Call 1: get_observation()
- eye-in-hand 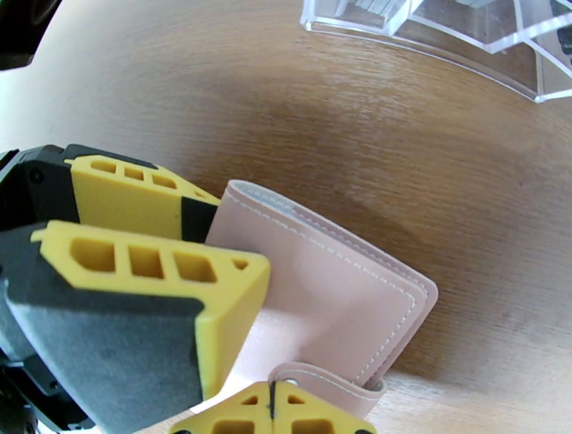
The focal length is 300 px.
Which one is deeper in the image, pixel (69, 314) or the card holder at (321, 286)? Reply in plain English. I'd go with the card holder at (321, 286).
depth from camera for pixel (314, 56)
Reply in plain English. The depth is 9.4 cm.
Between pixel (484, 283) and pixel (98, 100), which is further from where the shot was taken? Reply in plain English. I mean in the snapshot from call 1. I think pixel (98, 100).
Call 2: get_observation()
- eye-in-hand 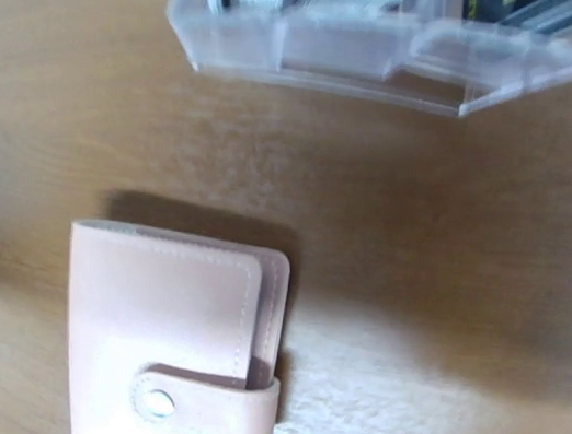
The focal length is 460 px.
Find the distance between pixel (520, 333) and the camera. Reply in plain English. 12.8 cm from the camera.
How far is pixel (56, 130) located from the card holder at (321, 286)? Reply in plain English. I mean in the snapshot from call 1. It comes to 21.4 cm.
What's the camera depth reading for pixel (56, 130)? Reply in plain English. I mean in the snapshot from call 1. 16.1 cm.
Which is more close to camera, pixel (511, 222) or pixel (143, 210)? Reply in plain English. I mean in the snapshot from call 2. Pixel (511, 222), I think.
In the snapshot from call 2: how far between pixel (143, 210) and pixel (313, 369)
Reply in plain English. roughly 8.2 cm
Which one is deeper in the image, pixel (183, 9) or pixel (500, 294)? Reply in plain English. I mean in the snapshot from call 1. Pixel (183, 9) is deeper.
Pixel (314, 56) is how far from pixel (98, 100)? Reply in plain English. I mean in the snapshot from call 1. 13.0 cm or so.
